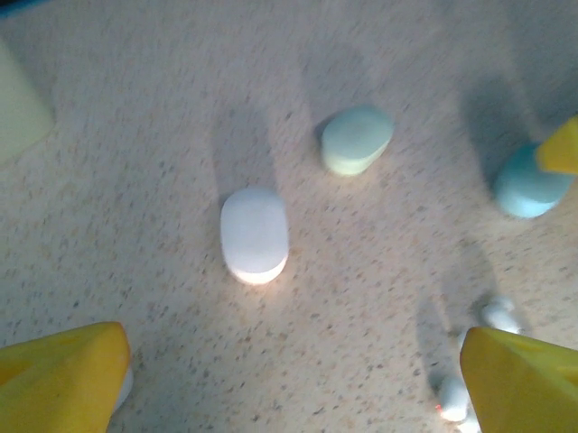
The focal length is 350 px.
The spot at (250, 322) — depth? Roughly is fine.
Approximately 21 centimetres.
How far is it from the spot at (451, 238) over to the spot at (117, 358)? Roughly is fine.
Approximately 22 centimetres.
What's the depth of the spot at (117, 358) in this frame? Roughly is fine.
Approximately 8 centimetres.
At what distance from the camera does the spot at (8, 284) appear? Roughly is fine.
Approximately 21 centimetres.
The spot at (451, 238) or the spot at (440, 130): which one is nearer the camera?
The spot at (451, 238).
